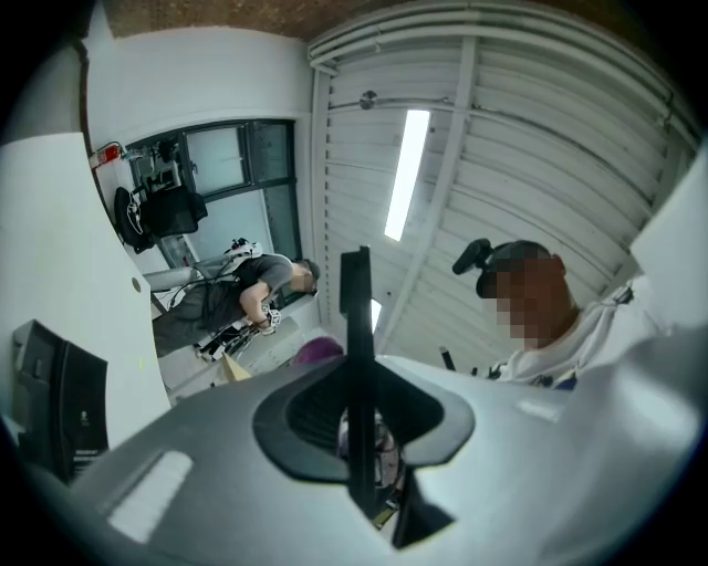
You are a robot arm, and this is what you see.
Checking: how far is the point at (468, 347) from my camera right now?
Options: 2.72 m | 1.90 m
1.90 m

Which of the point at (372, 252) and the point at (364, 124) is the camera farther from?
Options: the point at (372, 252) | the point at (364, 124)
the point at (372, 252)

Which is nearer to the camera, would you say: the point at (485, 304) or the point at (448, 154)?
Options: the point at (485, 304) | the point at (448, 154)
the point at (448, 154)

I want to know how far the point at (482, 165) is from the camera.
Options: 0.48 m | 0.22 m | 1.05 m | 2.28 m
1.05 m

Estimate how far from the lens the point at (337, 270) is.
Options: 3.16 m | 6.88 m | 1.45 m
3.16 m

